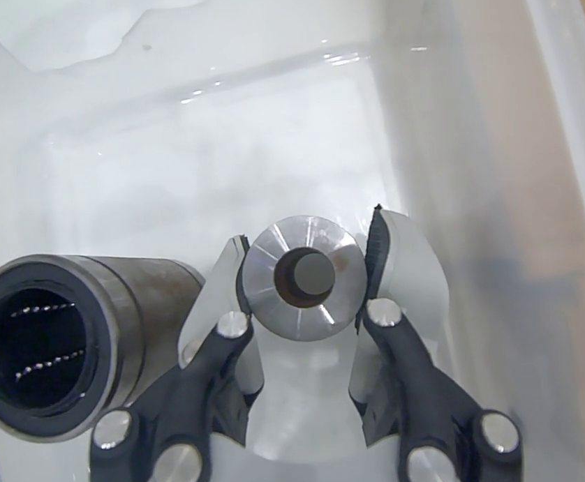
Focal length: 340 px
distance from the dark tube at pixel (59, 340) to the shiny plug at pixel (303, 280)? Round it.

Looks like 9cm.

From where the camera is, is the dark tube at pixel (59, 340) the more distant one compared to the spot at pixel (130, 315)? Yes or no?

yes

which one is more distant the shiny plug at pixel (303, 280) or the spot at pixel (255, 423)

The spot at pixel (255, 423), it's more distant.

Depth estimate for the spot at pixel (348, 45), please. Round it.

The depth is 15cm.

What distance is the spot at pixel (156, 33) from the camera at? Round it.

Roughly 13cm from the viewpoint.

